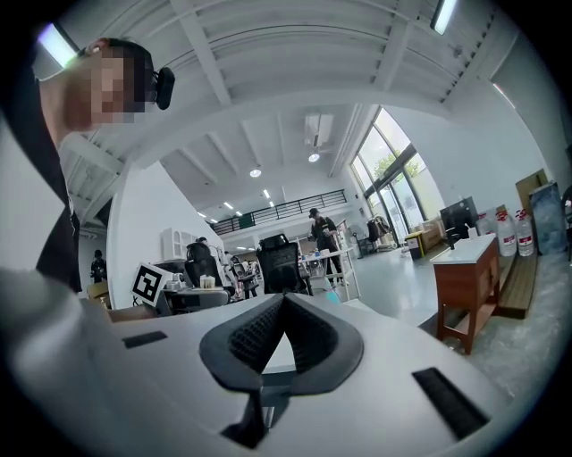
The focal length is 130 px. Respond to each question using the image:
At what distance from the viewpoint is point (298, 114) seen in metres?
4.323

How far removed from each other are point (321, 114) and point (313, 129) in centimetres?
70.0

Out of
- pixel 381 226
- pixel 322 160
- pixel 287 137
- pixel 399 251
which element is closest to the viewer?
pixel 399 251

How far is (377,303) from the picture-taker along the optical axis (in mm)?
1339

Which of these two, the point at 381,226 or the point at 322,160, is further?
the point at 322,160

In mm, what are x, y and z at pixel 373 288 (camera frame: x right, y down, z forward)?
(1422, 1000, 1824)

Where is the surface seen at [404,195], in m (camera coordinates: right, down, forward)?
(3.820, -0.984, 3.404)

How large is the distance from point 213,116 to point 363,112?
16.596 feet

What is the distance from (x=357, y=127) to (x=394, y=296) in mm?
5593

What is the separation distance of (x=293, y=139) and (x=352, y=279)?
609.6 centimetres

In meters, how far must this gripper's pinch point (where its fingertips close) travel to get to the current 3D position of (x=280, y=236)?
1.621

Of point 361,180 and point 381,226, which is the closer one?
point 381,226

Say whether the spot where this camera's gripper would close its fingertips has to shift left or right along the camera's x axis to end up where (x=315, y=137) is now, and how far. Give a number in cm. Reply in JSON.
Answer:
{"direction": "right", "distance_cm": 113.9}

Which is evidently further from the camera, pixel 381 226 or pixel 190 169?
pixel 190 169

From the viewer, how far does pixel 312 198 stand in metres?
7.164

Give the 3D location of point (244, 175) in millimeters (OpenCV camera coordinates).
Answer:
(-2321, -2971, 7333)

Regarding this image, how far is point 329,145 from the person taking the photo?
5.765 meters

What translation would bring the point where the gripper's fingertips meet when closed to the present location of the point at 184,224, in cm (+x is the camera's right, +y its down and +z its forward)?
(-264.8, -11.1, 299.0)

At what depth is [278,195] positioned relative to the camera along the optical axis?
7.418m

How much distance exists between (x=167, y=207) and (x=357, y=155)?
7288mm

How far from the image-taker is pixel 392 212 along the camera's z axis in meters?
4.133

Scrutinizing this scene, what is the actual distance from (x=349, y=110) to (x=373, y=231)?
471.8 centimetres

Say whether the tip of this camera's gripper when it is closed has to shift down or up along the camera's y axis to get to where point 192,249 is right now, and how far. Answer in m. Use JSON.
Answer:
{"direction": "down", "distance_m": 0.169}

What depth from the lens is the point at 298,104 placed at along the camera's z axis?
3.912 feet

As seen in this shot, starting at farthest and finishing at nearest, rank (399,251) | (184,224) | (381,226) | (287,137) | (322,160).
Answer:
(322,160) → (287,137) → (381,226) → (399,251) → (184,224)

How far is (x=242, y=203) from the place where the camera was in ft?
24.593

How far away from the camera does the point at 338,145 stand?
536.8 centimetres
